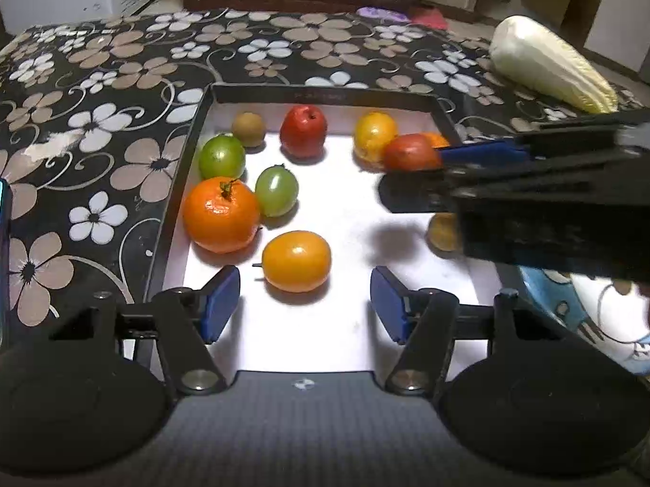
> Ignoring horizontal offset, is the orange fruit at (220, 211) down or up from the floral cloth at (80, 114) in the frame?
down
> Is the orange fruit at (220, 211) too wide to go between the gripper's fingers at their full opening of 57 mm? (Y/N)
N.
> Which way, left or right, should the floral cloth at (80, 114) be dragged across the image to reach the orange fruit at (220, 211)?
right
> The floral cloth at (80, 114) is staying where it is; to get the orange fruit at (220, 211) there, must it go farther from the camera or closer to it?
farther
